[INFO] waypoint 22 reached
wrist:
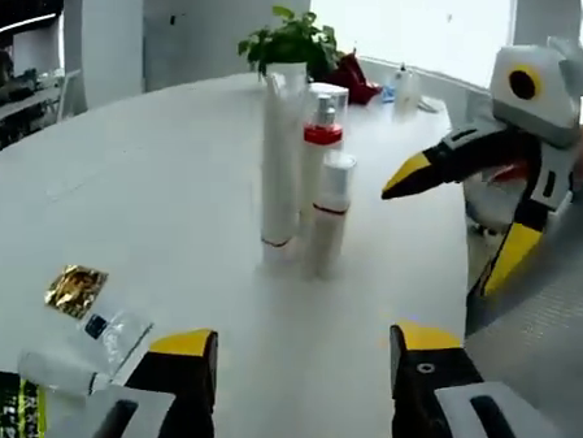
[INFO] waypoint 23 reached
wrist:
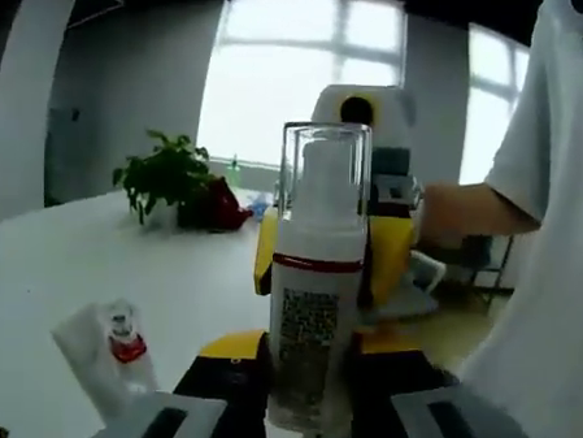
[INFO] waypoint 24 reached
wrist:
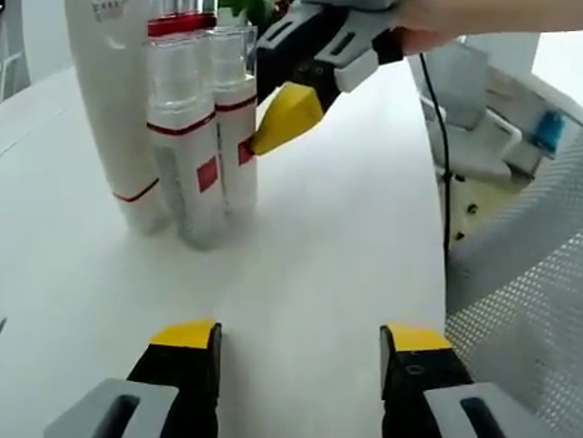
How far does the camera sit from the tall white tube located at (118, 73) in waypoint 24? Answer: 10.3 centimetres
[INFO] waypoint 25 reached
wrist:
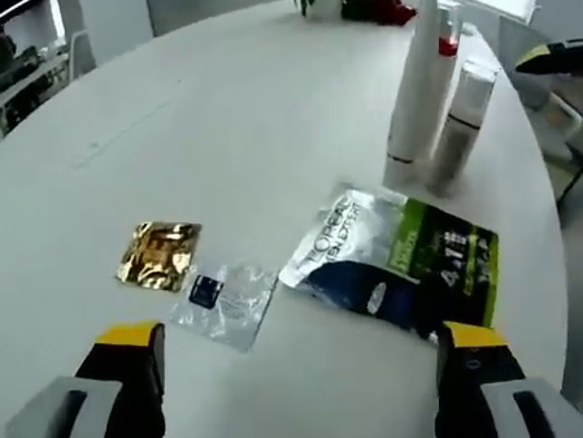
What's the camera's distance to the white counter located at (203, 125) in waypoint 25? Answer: 32.6 centimetres
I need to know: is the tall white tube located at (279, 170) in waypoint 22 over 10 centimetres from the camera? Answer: Yes
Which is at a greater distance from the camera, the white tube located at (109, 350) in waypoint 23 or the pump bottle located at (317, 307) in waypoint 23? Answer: The white tube
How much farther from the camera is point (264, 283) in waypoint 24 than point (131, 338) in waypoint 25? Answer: 7.1 centimetres
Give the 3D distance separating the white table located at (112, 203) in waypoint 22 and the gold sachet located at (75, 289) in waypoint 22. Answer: 16.2 centimetres
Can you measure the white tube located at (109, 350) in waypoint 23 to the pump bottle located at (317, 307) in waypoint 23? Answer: 24.5 centimetres
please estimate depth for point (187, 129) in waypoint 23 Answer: 237.0 centimetres
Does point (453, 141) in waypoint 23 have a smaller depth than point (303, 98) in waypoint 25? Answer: No
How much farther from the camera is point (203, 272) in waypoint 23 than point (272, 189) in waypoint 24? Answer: 47.3 centimetres
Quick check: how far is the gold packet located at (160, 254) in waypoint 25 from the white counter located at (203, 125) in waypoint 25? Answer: 19.0 centimetres
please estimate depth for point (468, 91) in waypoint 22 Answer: 177.8 centimetres
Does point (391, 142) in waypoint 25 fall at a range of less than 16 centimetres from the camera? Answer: No
